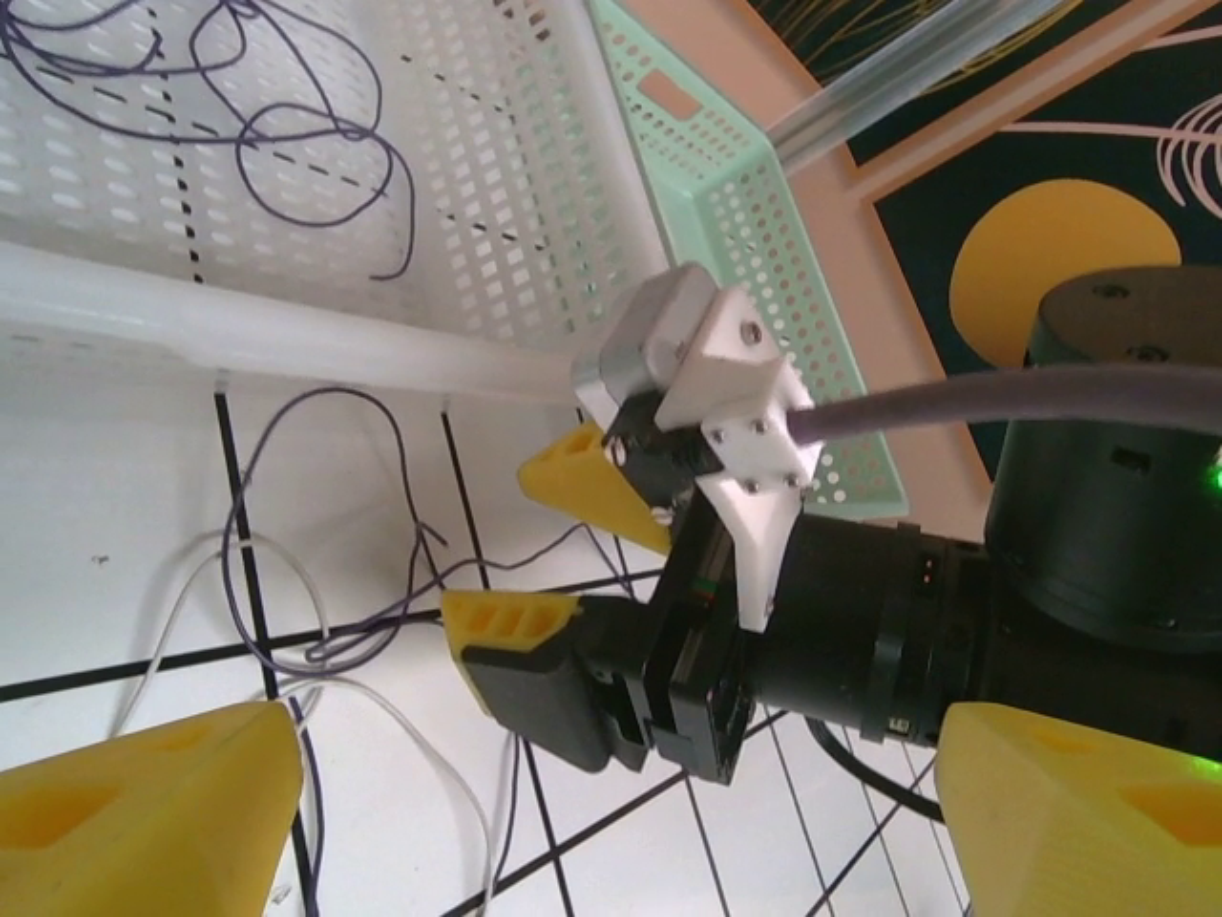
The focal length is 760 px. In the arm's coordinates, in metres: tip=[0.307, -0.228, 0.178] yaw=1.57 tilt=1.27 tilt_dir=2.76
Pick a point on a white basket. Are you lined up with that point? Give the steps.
White basket: at (172, 230)
Spot straight below the gripper: (80, 867)
Error right in the picture ≈ -0.047 m, after correcting for the viewing angle (in raw pixels, the point is right of the landing spot)
Error up in the picture ≈ 0.189 m
Picture right, in the arm's axes = (cos(yaw), sin(yaw)) = (cos(1.57), sin(1.57)) = (0.001, 1.000)
Picture up, in the arm's axes = (-sin(yaw), cos(yaw)) = (-1.000, 0.001)
Move = error right · picture right + error up · picture up = -0.047 · (0.001, 1.000) + 0.189 · (-1.000, 0.001) = (-0.189, -0.047) m
New position = tip + move = (0.307, -0.228) + (-0.189, -0.047) = (0.118, -0.275) m
Distance to move = √((-0.189)² + (-0.047)²) = 0.195 m
Lined up (within 0.02 m)? 0.195 ≥ 0.02, so no
